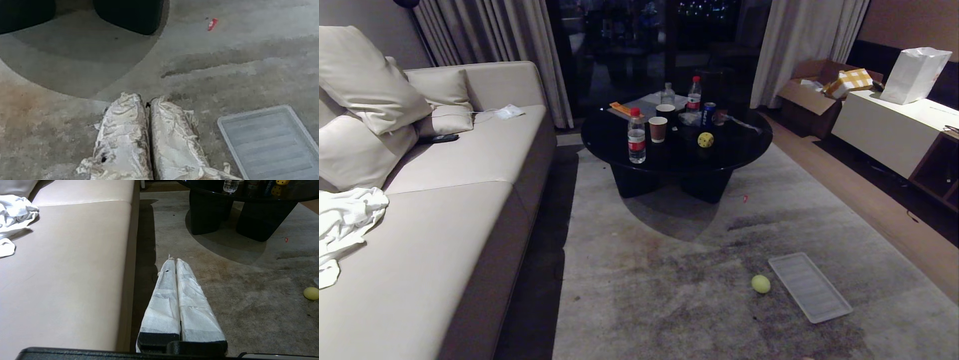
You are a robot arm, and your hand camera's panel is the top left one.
The spot at x=16, y=118 sits ninety-nine centimetres from the camera.
The depth of the spot at x=117, y=72 is one hundred eleven centimetres.
Between the spot at x=180, y=43 and the spot at x=75, y=151, the one closer to the camera is the spot at x=75, y=151.
A string stretched from the spot at x=16, y=118 to the spot at x=75, y=151 would measure twenty centimetres.
The distance from the camera to the spot at x=4, y=83 is one hundred nine centimetres.
